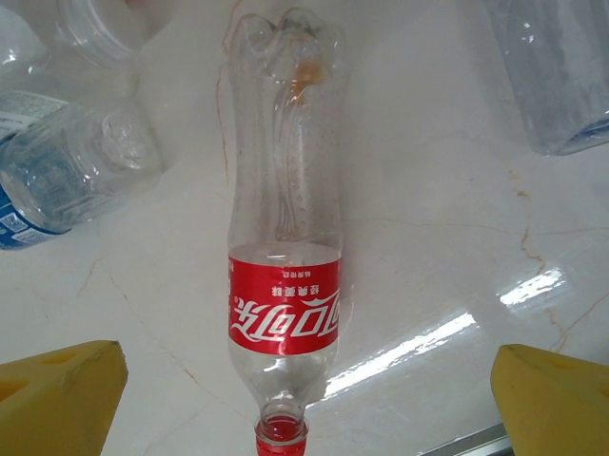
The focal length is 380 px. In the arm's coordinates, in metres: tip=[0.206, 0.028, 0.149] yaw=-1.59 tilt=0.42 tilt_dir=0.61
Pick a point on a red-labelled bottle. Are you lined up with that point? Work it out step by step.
Red-labelled bottle: pixel (284, 285)
Where the gripper would land: (364, 254)
Offset right in the picture: about -0.031 m
Offset up in the picture: about -0.006 m
Picture right, in the arm's axes = (cos(yaw), sin(yaw)) = (cos(-1.59), sin(-1.59)) = (-0.019, -1.000)
Picture up, in the arm's axes = (-sin(yaw), cos(yaw)) = (1.000, -0.019)
Move = offset right * picture right + offset up * picture up = -0.031 * (-0.019, -1.000) + (-0.006) * (1.000, -0.019) = (-0.005, 0.031) m
Target = tip + move = (0.206, 0.028) + (-0.005, 0.031) = (0.201, 0.059) m
Distance to move = sqrt((-0.005)^2 + 0.031^2) = 0.031 m
Lined up (within 0.02 m)? 0.031 >= 0.02, so no
